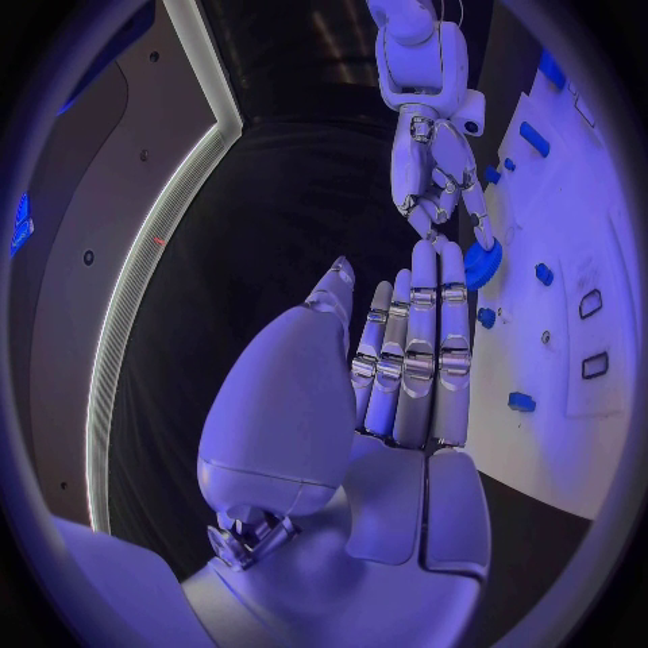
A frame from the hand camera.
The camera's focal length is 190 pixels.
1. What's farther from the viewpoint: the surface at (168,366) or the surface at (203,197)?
It's the surface at (203,197).
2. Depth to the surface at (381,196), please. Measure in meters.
Looks like 0.719 m.
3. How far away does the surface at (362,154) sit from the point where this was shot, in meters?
0.820 m from the camera.
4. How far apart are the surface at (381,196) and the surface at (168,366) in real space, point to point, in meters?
Close to 1.145 m.
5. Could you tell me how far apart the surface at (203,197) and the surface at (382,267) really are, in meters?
Estimated: 1.163 m.
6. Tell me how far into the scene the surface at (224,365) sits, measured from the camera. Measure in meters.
It's 0.603 m away.
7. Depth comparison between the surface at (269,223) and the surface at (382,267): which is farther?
That's the surface at (269,223).
